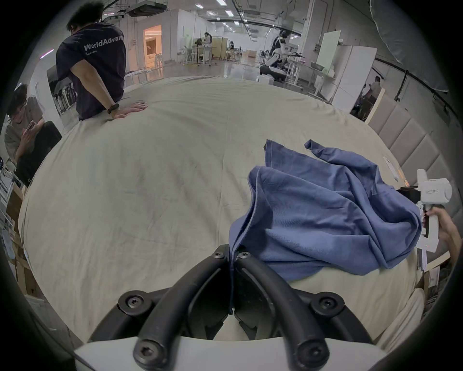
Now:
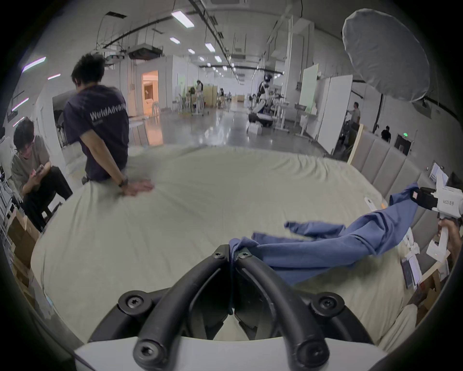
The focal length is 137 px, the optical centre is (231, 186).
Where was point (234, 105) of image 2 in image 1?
[244, 59]
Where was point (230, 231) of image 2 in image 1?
[234, 138]
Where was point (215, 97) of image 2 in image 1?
[224, 50]
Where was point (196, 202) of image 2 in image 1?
[193, 112]
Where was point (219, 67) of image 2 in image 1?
[230, 22]
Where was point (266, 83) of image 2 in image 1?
[282, 38]
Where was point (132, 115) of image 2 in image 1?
[133, 70]
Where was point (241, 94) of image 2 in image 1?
[253, 50]
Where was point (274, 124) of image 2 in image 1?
[287, 80]
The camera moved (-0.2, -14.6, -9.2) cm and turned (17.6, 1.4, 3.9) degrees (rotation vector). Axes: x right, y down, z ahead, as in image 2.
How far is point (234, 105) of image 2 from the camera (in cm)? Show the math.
In image 1: (244, 59)
Lens distortion: too large to triangulate
Depth by eye ≈ 565.8 cm
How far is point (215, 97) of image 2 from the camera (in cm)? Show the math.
In image 1: (224, 50)
Lens distortion: too large to triangulate
Depth by eye ≈ 554.5 cm
